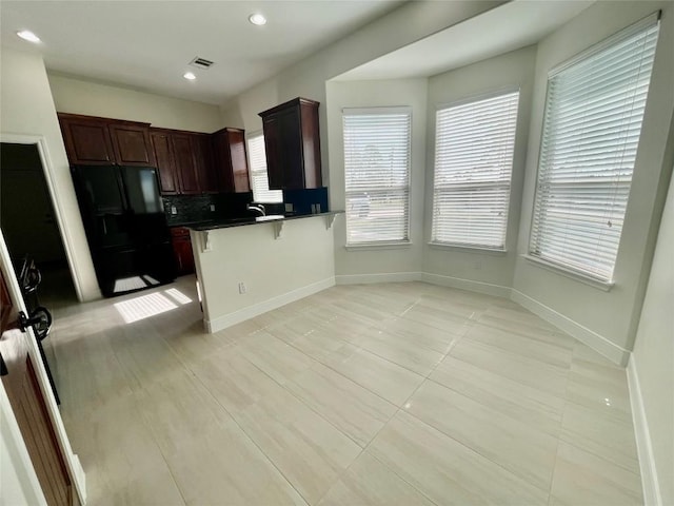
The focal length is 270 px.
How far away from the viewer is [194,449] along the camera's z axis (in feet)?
4.79

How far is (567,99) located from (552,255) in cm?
141

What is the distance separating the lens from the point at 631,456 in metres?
1.34

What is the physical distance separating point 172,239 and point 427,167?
4.04m

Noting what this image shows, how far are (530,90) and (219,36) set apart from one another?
329cm

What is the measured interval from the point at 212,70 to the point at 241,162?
1449 mm

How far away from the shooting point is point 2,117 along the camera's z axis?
2928 mm

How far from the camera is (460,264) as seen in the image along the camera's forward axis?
11.4 ft

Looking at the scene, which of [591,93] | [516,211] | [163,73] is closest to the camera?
[591,93]

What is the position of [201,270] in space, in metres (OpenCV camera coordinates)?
(-1.28, 0.16, 2.51)

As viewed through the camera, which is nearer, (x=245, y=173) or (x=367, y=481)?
(x=367, y=481)

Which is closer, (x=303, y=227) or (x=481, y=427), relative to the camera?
(x=481, y=427)

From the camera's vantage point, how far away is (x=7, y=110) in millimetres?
2951

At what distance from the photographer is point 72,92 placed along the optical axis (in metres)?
3.65

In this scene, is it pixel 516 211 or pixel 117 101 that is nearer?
pixel 516 211

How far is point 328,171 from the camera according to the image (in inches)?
139

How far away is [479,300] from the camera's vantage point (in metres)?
3.15

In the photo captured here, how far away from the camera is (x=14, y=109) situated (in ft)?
9.78

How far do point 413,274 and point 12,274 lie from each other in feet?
12.2

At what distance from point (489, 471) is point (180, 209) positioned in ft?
17.5

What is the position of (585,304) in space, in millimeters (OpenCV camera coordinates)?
(2115, 436, 2270)

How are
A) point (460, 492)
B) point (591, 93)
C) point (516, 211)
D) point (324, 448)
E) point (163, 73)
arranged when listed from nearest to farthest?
point (460, 492) → point (324, 448) → point (591, 93) → point (516, 211) → point (163, 73)

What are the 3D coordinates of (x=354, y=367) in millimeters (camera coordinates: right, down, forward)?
(135, 891, 2074)
